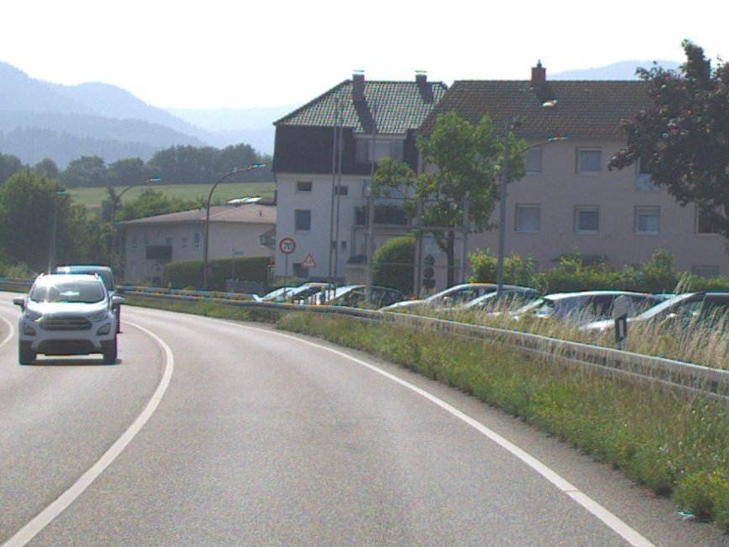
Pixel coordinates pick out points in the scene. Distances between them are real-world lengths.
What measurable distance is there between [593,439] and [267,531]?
28.7 feet

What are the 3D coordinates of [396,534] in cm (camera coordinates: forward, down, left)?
(1774, 160, -20)

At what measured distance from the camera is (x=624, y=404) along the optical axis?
26390mm

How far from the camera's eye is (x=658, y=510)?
770 inches

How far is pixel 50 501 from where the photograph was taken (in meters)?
20.2

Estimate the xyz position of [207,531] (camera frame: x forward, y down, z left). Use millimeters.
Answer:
(17946, 1594, 972)

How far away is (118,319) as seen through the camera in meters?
53.4

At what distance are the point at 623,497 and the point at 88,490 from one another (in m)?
3.89

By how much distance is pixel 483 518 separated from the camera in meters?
18.8

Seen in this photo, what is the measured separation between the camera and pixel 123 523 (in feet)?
60.7

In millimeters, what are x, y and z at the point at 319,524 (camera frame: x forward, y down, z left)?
(18517, 1601, 286)

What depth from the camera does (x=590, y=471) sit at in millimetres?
23540

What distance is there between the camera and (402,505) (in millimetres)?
20124

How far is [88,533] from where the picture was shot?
58.4 feet
